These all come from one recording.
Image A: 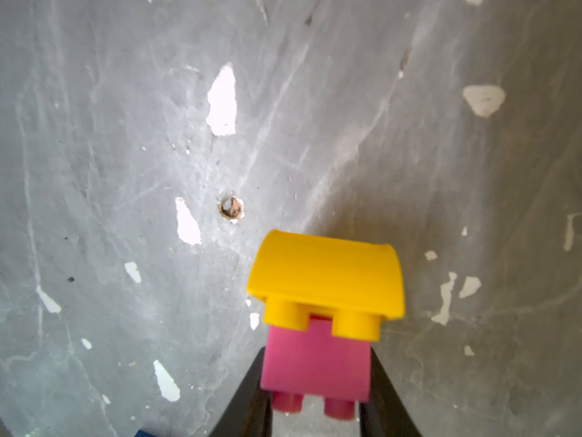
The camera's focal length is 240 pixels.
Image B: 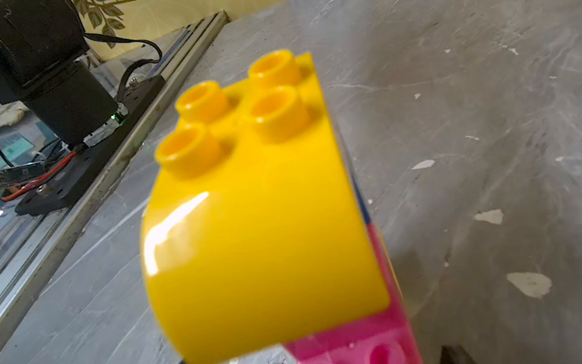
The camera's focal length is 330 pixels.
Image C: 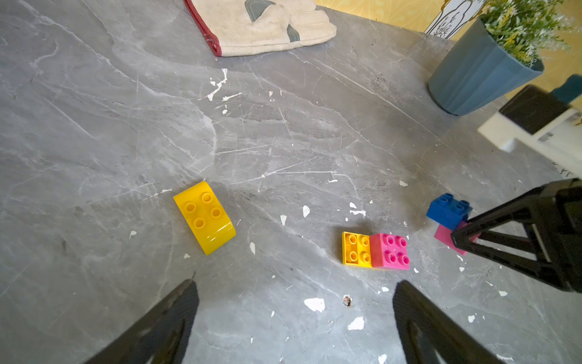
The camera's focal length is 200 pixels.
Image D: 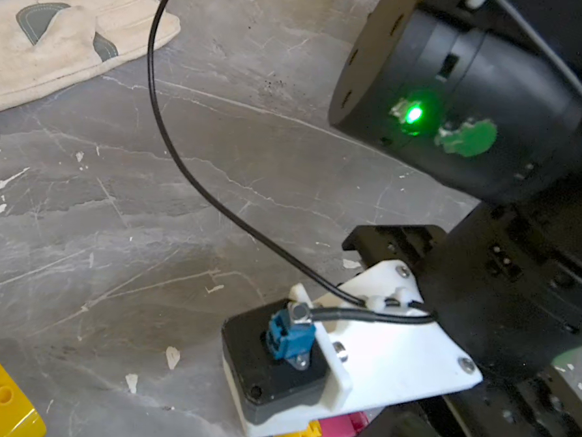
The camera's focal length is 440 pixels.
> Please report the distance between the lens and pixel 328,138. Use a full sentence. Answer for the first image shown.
The camera depth at pixel 328,138 is 9.0 centimeters.
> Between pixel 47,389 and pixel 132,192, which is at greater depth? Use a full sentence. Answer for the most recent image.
Of pixel 47,389 and pixel 132,192, the more distant from the viewpoint is pixel 132,192.
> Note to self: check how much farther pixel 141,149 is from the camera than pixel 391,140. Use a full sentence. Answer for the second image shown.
Relative to the camera, pixel 141,149 is deeper than pixel 391,140 by 13.2 centimeters.
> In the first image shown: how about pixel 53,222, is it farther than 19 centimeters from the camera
no
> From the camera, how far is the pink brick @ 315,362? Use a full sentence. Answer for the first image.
From where the picture was taken, the pink brick @ 315,362 is about 7.0 centimeters away.
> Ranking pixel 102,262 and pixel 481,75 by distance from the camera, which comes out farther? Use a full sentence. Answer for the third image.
Looking at pixel 102,262 and pixel 481,75, the one further back is pixel 481,75.
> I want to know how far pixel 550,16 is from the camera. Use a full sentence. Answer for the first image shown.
The distance from the camera to pixel 550,16 is 6.8 centimeters.
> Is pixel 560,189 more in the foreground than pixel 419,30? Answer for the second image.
yes
